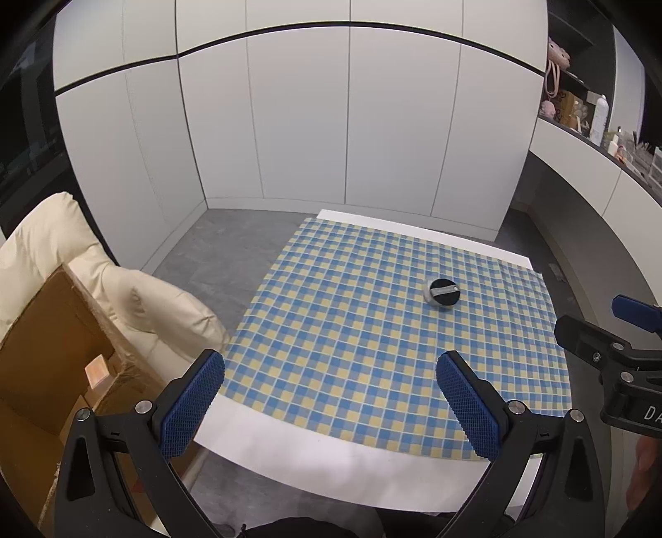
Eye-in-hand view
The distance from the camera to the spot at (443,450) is 24.1 cm.
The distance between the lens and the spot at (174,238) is 122.5 cm.
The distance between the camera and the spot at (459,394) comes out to 8.2 cm.
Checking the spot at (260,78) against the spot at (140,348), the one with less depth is the spot at (140,348).
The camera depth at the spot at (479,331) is 36.2 cm.
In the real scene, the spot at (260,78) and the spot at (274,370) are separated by 121.3 cm, point to point.
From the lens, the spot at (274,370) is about 32.6 cm away.
